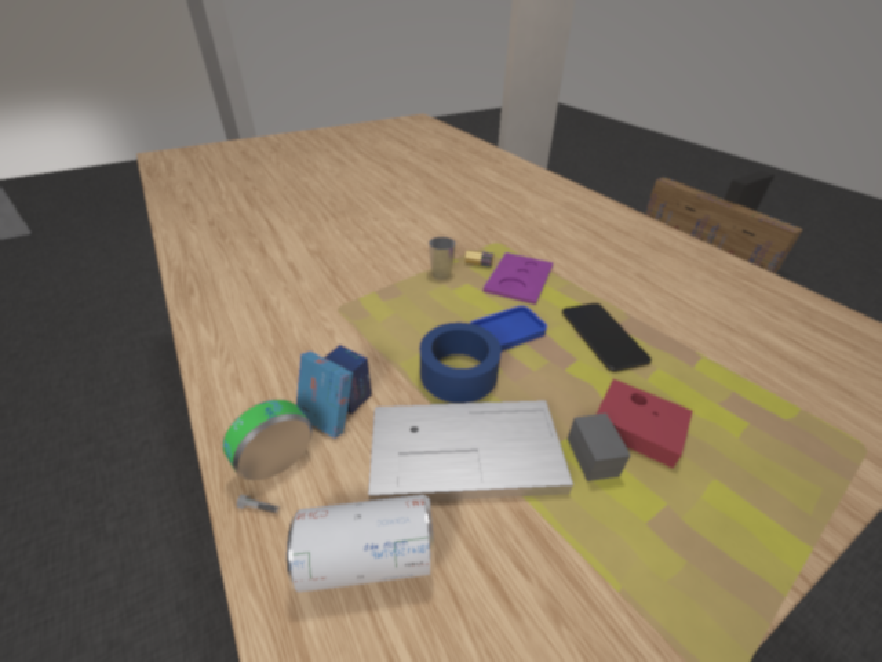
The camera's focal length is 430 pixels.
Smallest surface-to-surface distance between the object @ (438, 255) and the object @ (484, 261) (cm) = 3.4 cm
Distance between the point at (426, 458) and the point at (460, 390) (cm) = 10.1 cm
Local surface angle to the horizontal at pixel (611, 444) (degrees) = 0 degrees
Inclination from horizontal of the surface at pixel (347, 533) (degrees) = 11 degrees
